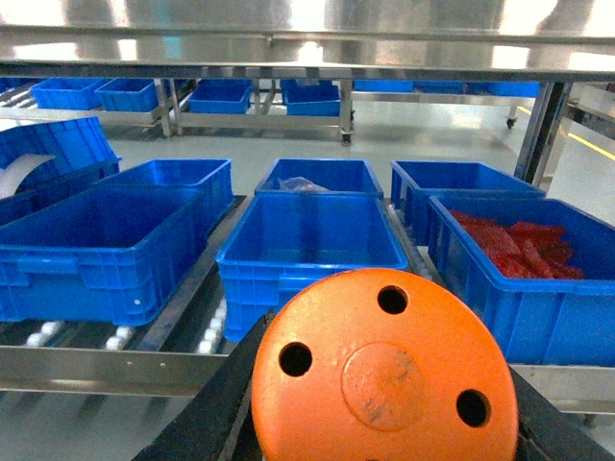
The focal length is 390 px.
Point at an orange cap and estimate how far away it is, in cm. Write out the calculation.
Pixel: (377, 367)
Edge pixels: (256, 364), (506, 364)
Size in the image = 506 - 256 = 250 px
Physical size ≈ 4.4 cm
Distance from the camera = focal length · physical size / size in the image = 390 · 4.4 / 250 = 6.9 cm
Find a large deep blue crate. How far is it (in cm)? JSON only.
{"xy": [555, 322], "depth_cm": 62.6}
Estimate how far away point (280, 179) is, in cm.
130.2
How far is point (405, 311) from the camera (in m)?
0.068
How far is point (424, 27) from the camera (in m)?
0.376
